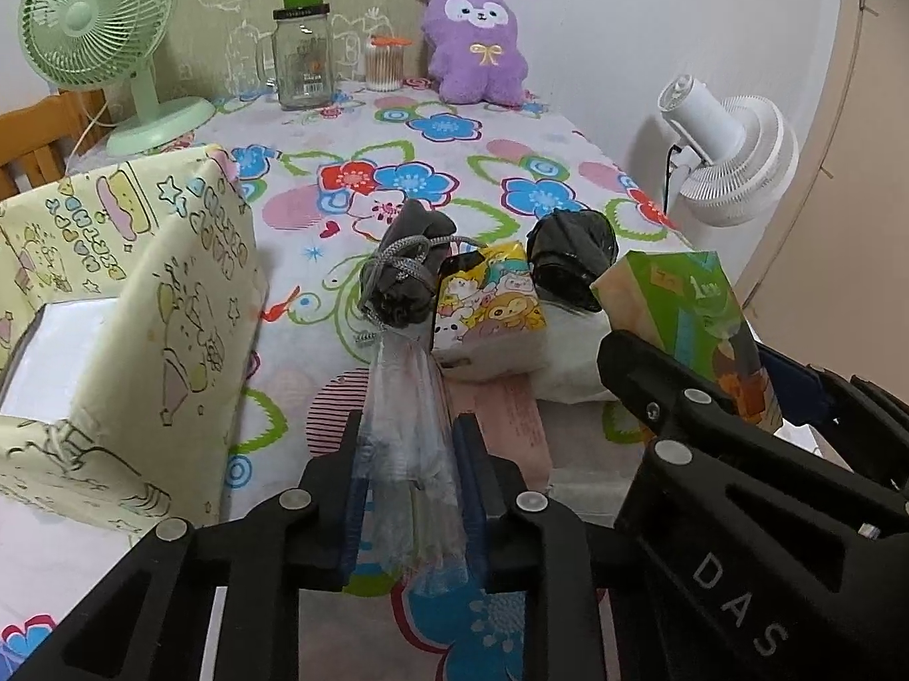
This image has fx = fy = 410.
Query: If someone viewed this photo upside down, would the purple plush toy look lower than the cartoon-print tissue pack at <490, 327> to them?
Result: Yes
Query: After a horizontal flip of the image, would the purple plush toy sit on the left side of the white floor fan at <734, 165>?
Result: No
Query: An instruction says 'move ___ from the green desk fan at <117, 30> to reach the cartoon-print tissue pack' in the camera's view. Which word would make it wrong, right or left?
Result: Left
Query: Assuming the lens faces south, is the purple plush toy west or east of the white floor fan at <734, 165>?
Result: East
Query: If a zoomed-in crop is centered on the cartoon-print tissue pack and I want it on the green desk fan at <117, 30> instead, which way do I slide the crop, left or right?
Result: Left
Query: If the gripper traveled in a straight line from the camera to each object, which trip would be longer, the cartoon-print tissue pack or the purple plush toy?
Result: The purple plush toy
